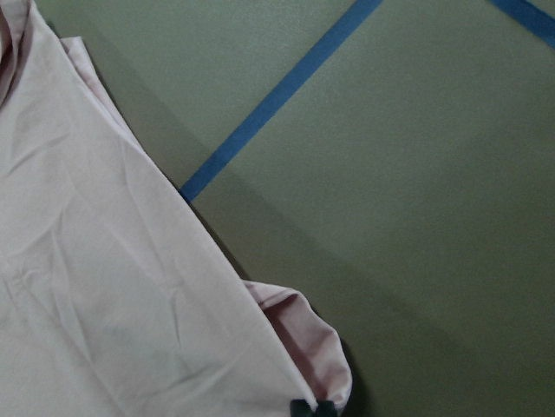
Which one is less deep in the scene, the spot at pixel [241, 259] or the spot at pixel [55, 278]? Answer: The spot at pixel [241, 259].
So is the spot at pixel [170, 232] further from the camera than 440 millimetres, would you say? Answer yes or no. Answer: No.
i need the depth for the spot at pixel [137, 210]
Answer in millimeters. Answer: 211 millimetres.
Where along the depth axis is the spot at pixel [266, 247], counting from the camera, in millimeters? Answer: 194 millimetres.
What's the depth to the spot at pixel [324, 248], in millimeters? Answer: 185 millimetres.
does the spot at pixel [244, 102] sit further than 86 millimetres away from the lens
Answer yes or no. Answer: Yes.
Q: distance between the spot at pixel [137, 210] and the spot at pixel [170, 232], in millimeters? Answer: 24 millimetres.
